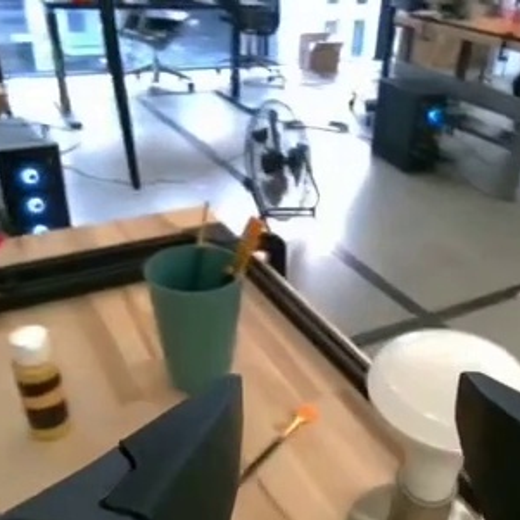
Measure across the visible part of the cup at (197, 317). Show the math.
True span ≈ 7.1 cm
Endpoints: (158, 327), (238, 307)
Apparent span = √((238 - 158)² + (327 - 307)²) = 82 px
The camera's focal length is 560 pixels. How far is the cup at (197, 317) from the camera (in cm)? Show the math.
Depth = focal length · true span / apparent span = 560 · 7.1 / 82 = 48.5 cm
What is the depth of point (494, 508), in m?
0.091
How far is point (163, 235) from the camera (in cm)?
76.7
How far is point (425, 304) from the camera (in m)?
2.321
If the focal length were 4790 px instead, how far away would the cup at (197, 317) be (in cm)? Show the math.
Depth = focal length · true span / apparent span = 4790 · 7.1 / 82 = 414.7 cm
